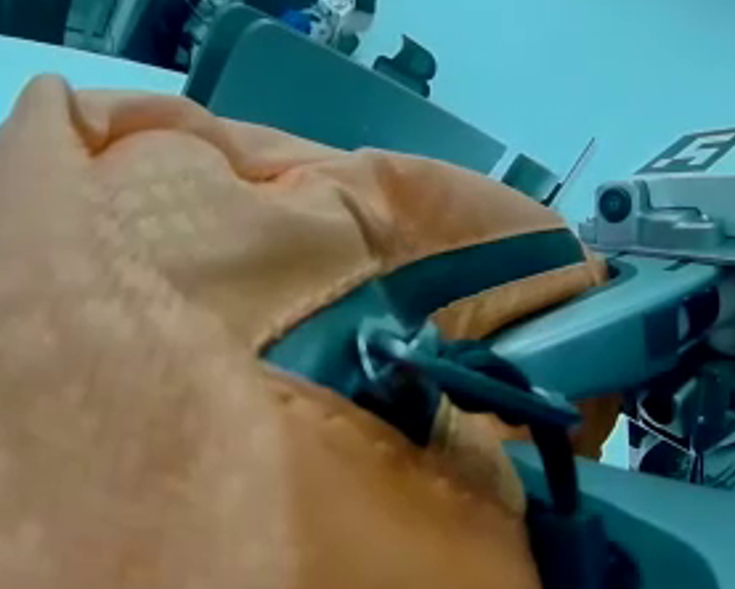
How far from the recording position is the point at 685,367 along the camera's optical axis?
146mm

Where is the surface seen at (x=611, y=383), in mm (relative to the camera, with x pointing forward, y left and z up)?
(113, -77, -31)

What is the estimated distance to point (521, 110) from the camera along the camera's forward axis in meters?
1.865

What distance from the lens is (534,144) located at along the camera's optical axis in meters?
1.879

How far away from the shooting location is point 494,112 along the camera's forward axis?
6.329ft

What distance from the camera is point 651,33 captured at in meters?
1.457

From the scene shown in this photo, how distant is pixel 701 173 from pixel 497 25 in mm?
2263

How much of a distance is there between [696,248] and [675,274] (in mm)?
23

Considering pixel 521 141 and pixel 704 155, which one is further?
pixel 521 141

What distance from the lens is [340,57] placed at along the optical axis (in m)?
0.347

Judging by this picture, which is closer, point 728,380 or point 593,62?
point 728,380

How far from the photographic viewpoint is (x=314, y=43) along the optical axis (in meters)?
0.316

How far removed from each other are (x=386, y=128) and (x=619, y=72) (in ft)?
6.259

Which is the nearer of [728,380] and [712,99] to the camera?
[728,380]

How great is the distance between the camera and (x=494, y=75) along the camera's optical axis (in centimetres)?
188.1

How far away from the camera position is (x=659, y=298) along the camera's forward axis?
0.366ft

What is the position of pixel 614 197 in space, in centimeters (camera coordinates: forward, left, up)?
(16.5, -11.8, 4.6)

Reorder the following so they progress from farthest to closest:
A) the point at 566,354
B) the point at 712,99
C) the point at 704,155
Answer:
the point at 712,99 > the point at 704,155 > the point at 566,354

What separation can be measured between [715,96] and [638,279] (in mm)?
2297

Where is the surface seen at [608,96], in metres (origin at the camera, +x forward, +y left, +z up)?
(1.651, -1.217, 1.019)

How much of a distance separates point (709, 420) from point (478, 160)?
0.742 m

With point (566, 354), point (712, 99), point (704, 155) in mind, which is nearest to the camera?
point (566, 354)

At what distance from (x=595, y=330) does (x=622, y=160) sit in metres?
2.126
